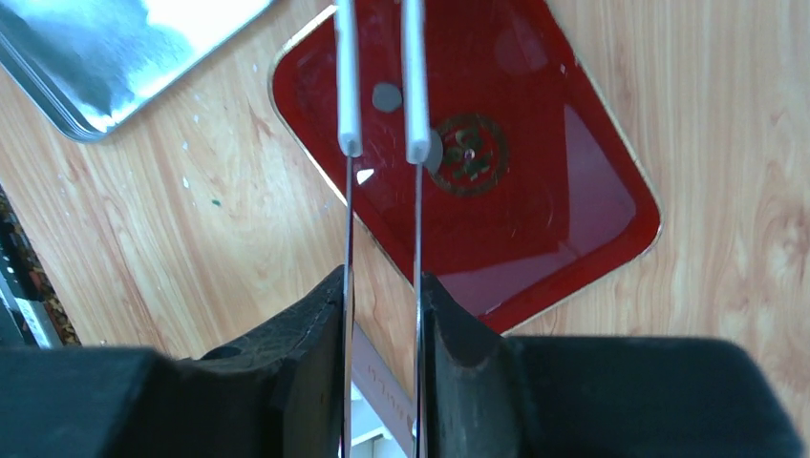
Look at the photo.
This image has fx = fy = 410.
- Estimate the distance between the camera and the red tray at (541, 215). (Unit: centimetres) Just the number.
= 28.5
- Estimate the distance between the camera and the silver tray at (94, 52). (Unit: centimetres) Just the number.
= 26.5
- Checking alignment with the red tray at (541, 215): does the arm go left or right?
= right
- Quick one: is the silver tray at (94, 52) leftward of the tool tip?
= Yes
